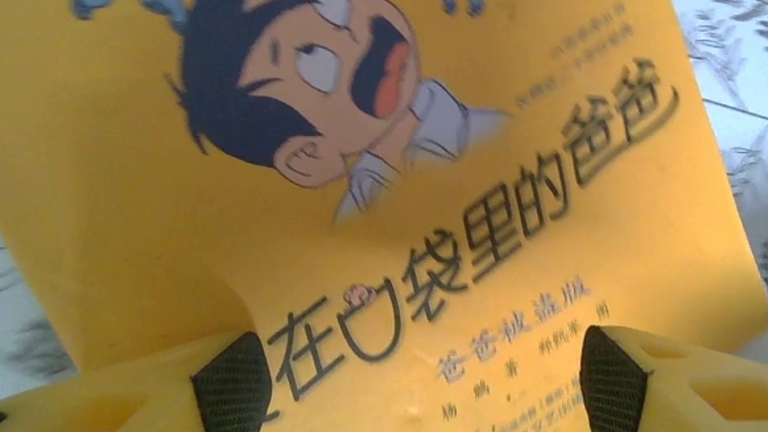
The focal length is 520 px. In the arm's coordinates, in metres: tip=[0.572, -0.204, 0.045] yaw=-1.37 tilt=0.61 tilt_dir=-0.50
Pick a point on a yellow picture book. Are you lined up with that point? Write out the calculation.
Yellow picture book: pixel (379, 110)
Going straight down, the gripper lands at: (394, 331)
Gap right in the image ≈ -0.003 m
Gap up in the image ≈ 0.046 m
Image right, in the arm's axes = (cos(yaw), sin(yaw)) = (cos(-1.37), sin(-1.37)) = (0.199, -0.980)
Image up, in the arm's axes = (-sin(yaw), cos(yaw)) = (0.980, 0.199)
Move = gap right · image right + gap up · image up = -0.003 · (0.199, -0.980) + 0.046 · (0.980, 0.199) = (0.044, 0.012) m
New position = tip + move = (0.572, -0.204) + (0.044, 0.012) = (0.616, -0.192) m
Distance to move = √(0.044² + 0.012²) = 0.046 m
Lined up (within 0.02 m)? 0.046 ≥ 0.02, so no
